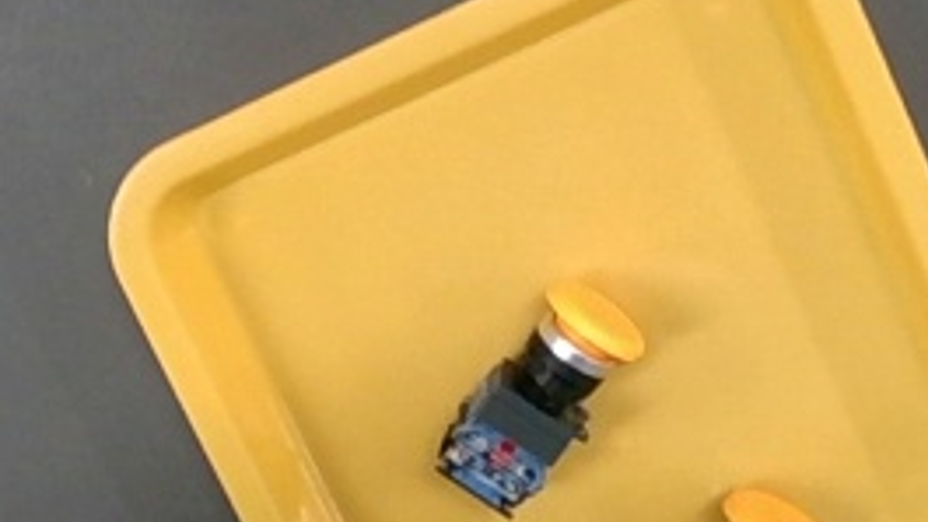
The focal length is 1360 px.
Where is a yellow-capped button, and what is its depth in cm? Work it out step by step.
Position in the image: (583, 313)
Edges: (549, 290), (636, 356)
Apparent size = sqrt((636 - 549)**2 + (356 - 290)**2) = 109 px
True size ~ 3.7 cm
Depth = focal length * true size / apparent size = 1360 * 3.7 / 109 = 46.2 cm
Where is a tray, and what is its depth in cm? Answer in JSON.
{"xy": [660, 120], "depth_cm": 47.1}
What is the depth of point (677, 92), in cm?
46.9
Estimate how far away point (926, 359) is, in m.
0.473
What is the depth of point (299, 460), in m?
0.498
